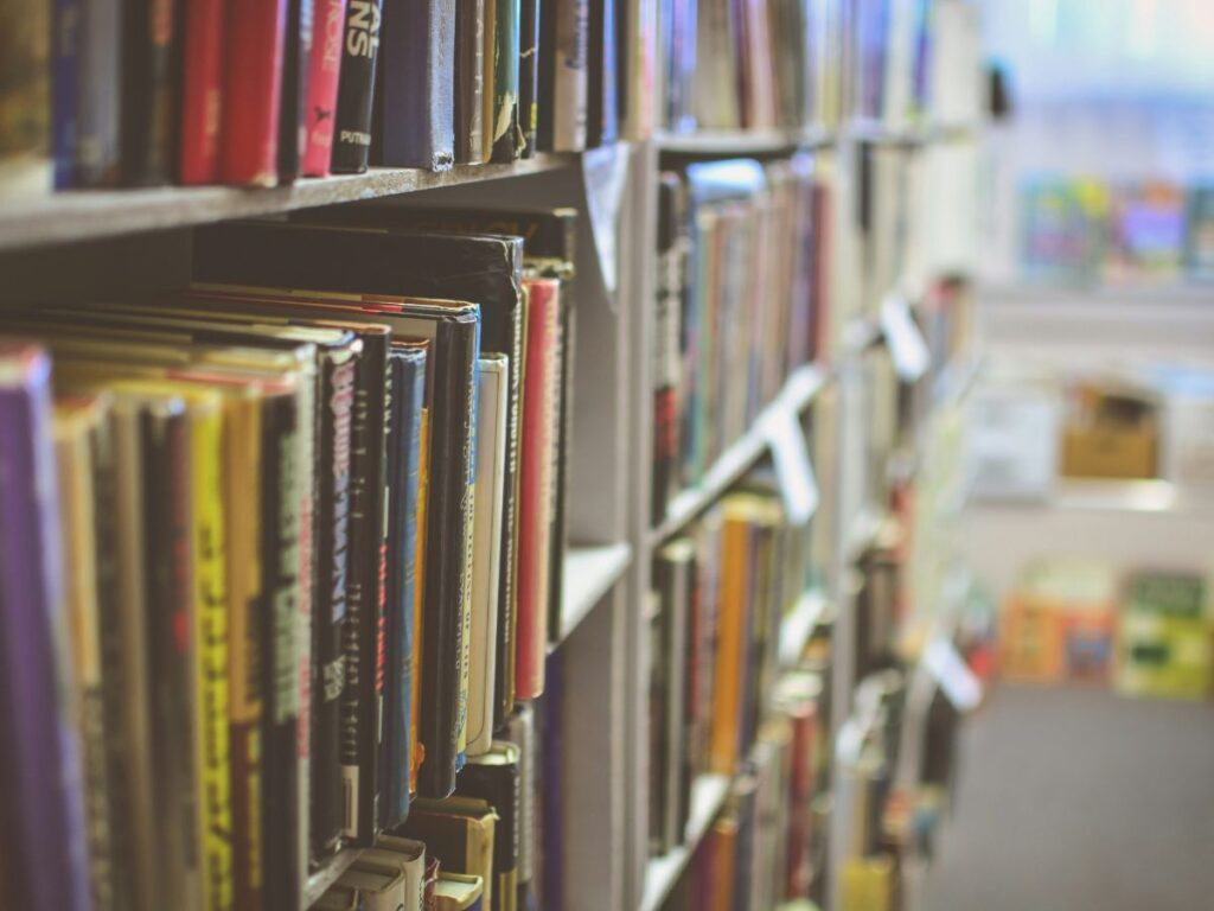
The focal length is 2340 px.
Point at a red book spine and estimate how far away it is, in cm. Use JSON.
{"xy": [537, 486], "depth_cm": 132.1}
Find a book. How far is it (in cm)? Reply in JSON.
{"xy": [401, 575], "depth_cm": 113.3}
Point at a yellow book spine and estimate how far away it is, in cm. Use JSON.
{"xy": [420, 612], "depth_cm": 118.1}
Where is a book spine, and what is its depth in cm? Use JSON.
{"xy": [366, 596], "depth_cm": 110.3}
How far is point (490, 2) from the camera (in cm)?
123.5
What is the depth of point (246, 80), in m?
0.999
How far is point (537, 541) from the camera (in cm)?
132.5
